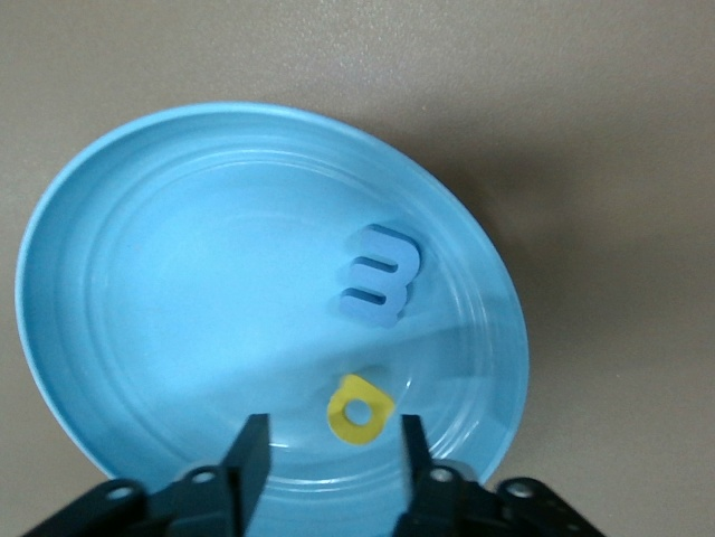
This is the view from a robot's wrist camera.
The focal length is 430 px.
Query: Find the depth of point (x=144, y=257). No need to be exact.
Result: Somewhere near 17 cm.
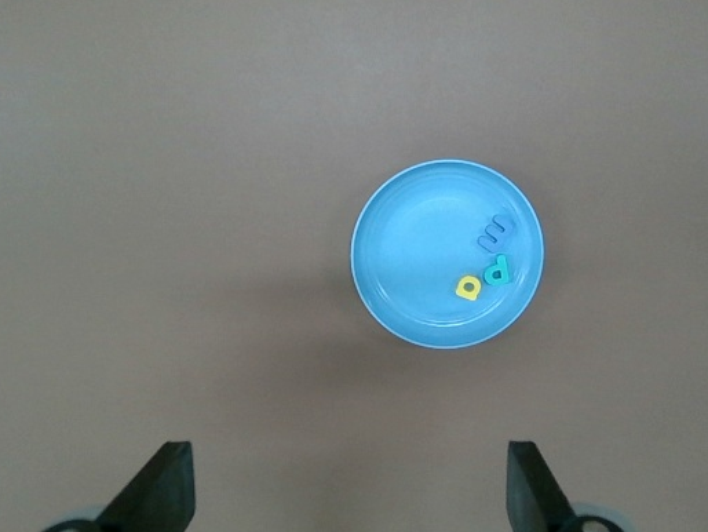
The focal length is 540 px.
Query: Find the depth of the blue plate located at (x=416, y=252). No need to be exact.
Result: Somewhere near 56 cm.
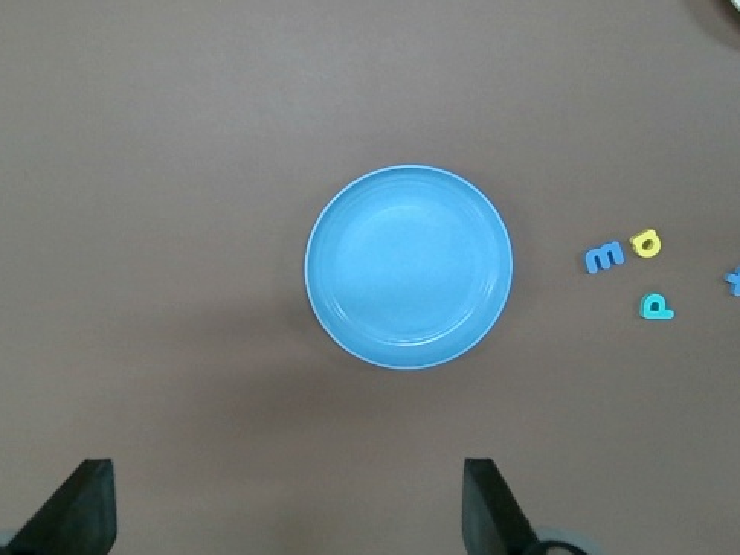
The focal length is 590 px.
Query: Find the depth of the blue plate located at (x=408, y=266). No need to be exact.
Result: Somewhere near 58 cm.
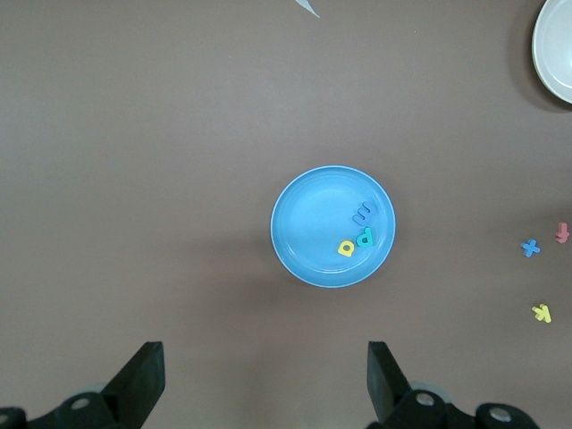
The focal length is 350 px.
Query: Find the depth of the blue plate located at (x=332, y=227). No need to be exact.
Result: Somewhere near 57 cm.
